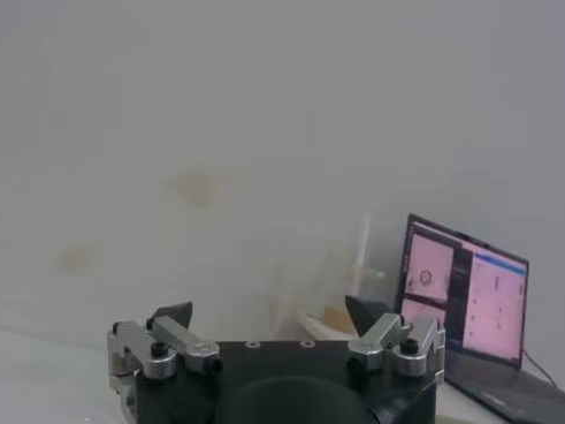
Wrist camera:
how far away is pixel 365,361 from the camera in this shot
around 152 mm
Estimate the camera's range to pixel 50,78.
around 601 mm
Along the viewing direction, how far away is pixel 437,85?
around 897 mm
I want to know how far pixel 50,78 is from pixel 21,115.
around 77 mm
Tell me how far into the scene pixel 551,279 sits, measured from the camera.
around 1066 mm
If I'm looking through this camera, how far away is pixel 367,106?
around 835 mm
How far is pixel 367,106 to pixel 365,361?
around 755 mm
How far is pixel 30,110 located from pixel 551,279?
around 1280 mm
